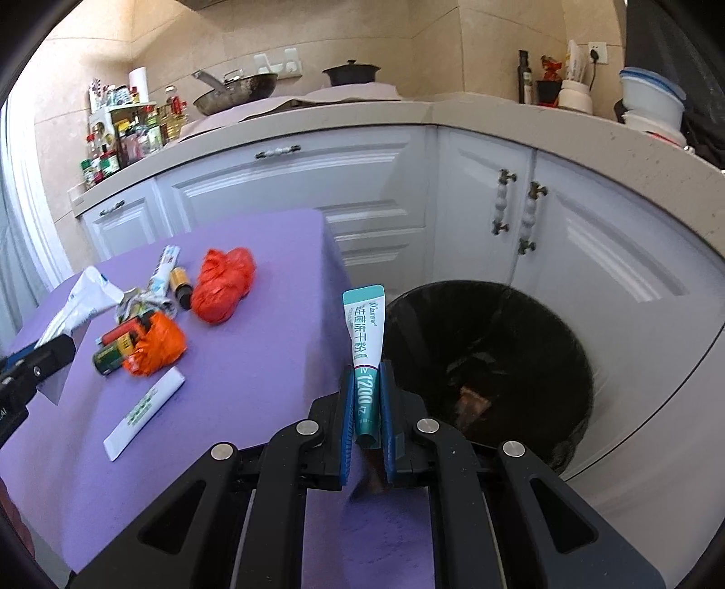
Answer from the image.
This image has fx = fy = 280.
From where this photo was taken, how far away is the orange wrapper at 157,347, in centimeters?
Estimated at 16.8 centimeters.
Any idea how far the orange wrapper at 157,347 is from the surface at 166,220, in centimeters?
It comes to 71.8 centimeters.
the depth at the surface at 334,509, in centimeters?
Around 11.1 centimeters.
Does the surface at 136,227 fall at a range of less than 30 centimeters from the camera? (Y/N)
N.
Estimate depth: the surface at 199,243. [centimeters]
The camera is 37.1 centimeters from the surface at 199,243.
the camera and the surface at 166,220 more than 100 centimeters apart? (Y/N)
N.
